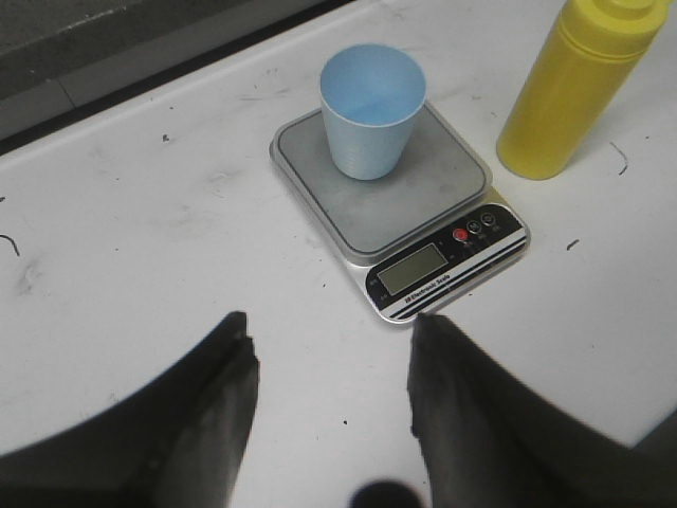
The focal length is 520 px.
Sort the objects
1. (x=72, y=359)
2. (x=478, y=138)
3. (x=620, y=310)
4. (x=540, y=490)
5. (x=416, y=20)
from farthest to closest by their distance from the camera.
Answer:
(x=416, y=20) → (x=478, y=138) → (x=620, y=310) → (x=72, y=359) → (x=540, y=490)

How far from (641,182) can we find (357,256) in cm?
27.7

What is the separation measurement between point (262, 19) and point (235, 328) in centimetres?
48.5

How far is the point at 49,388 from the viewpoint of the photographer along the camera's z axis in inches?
14.75

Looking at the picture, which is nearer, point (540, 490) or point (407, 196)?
point (540, 490)

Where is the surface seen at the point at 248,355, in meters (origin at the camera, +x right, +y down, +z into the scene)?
(-0.020, 0.027, 0.112)

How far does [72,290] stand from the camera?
0.41m

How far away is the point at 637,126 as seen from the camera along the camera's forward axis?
1.643 feet

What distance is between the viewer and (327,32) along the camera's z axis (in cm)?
55.4

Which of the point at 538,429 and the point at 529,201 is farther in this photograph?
the point at 529,201

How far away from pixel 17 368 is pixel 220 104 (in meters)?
0.28

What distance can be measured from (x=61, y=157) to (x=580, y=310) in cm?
46.1

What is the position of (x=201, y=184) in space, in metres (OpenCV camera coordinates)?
(-0.122, -0.041, 0.461)

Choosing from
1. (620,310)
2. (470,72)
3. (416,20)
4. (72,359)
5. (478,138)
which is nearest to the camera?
(72,359)

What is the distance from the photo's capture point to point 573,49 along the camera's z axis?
0.35 meters

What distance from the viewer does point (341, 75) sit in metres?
0.38

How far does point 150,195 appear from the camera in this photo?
45.4cm

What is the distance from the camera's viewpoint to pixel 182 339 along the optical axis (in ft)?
1.29

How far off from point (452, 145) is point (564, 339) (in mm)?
177

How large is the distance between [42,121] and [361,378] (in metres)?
0.37

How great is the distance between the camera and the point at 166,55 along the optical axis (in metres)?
0.50

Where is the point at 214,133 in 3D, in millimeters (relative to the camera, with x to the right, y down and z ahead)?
(-117, -90, 487)

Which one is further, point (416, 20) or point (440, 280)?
point (416, 20)
